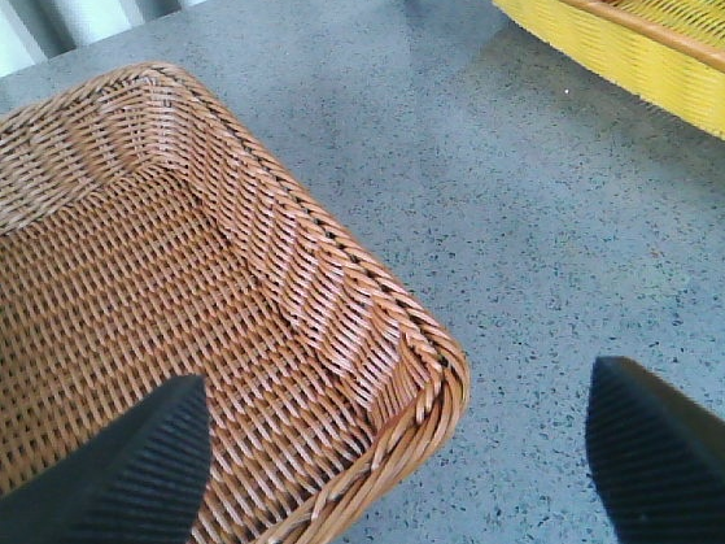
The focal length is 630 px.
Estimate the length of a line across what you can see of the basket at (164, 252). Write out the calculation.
True span ≈ 18.3 cm
Opposite edges: (17, 485), (308, 194)
Span in pixels = √((308 − 17)² + (485 − 194)²) = 412 px
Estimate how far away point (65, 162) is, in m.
0.410
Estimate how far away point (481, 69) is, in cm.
49.6
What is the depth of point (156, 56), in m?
0.562
